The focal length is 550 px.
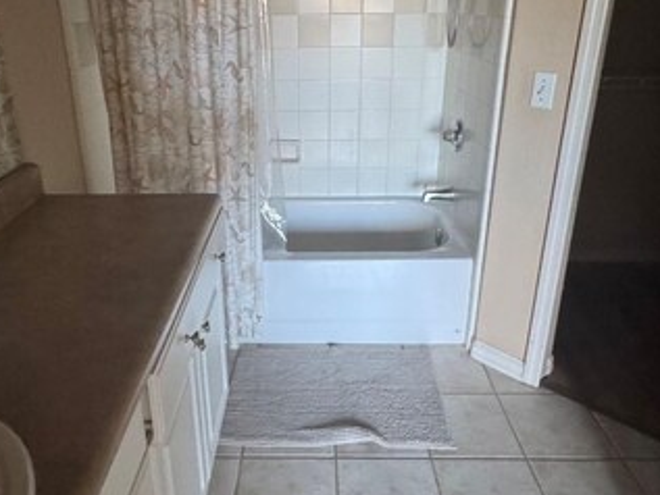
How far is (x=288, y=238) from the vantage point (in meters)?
2.59

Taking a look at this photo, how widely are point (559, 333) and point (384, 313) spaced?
750 millimetres

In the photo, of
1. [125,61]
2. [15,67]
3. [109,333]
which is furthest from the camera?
[125,61]

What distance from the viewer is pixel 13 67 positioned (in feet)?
4.76

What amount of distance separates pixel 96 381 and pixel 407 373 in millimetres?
1541

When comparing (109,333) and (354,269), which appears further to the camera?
(354,269)

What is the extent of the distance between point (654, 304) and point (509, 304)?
0.95 meters

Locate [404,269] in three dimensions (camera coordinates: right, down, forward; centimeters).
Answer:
(29, 8, 220)

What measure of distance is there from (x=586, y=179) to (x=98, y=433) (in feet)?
8.78

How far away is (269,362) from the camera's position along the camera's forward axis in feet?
7.44

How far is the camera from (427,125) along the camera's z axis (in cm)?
270

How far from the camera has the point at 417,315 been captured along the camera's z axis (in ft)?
7.57

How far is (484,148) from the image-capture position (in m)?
2.03

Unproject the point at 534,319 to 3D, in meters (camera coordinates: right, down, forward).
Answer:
(0.74, 0.25, 2.09)

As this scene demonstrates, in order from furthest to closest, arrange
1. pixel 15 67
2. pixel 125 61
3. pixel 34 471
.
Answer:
pixel 125 61
pixel 15 67
pixel 34 471

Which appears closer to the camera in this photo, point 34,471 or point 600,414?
point 34,471

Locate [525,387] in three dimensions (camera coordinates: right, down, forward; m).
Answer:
(0.73, 0.51, 2.17)

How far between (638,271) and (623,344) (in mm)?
681

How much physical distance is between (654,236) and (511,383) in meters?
1.30

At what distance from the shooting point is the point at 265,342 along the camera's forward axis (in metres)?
2.38

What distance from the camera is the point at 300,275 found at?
7.25 feet

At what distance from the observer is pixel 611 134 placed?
8.76 feet

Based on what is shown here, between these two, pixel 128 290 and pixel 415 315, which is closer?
pixel 128 290
